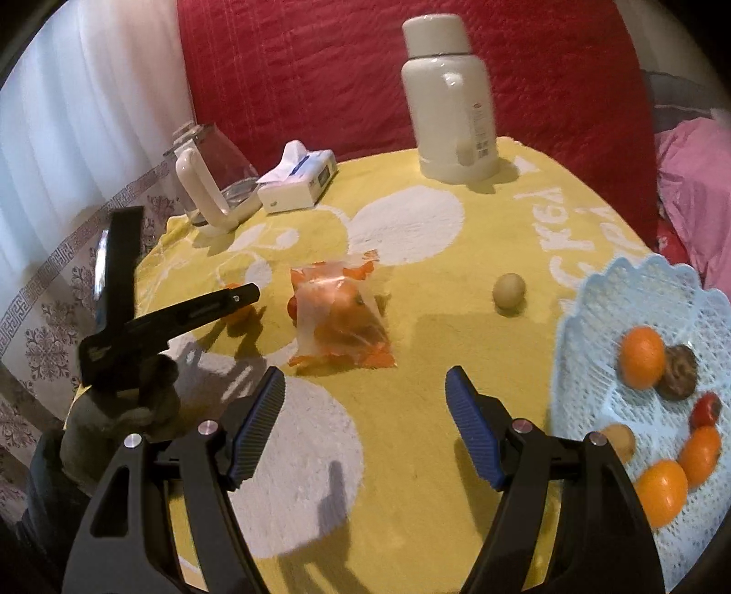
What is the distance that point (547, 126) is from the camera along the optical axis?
1.998 feet

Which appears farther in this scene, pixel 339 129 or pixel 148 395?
pixel 339 129

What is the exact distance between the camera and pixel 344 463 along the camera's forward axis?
150 millimetres

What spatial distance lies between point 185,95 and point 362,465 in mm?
1284

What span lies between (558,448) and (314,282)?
17.4 centimetres

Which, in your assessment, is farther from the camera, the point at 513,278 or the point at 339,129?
the point at 339,129

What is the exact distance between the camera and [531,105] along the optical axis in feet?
1.94

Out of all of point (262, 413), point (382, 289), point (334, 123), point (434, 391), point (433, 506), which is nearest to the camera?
point (262, 413)

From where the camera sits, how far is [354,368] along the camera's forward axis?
0.648 feet

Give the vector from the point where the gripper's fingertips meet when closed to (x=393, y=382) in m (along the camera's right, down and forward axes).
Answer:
(0.019, 0.019, 0.053)

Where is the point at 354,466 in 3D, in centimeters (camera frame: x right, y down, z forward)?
(-0.5, 10.0, 14.8)

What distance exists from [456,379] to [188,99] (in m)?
1.27

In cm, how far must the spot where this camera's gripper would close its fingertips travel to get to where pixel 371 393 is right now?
5.8

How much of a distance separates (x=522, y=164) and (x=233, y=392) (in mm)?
473

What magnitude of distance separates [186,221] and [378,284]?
0.46 m

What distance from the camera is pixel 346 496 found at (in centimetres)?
13.4

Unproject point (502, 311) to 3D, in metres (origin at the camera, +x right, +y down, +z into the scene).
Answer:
(0.106, 0.009, 0.196)

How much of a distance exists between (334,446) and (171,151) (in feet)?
1.55

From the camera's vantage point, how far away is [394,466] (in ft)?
0.47

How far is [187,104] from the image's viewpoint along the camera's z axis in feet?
2.43

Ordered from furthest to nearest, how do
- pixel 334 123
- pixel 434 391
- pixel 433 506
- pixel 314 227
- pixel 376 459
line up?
pixel 334 123 > pixel 314 227 > pixel 434 391 > pixel 376 459 > pixel 433 506

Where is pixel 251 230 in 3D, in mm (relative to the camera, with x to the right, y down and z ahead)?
(-173, -108, 405)

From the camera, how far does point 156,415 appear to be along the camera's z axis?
0.15 meters

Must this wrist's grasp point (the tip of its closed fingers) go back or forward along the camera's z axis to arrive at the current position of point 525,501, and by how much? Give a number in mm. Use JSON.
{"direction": "back", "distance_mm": 84}

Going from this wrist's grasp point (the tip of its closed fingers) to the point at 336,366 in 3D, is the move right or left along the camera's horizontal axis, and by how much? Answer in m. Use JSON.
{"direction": "left", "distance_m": 0.021}

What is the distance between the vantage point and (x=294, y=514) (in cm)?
13.0

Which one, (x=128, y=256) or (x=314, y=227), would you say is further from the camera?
(x=314, y=227)
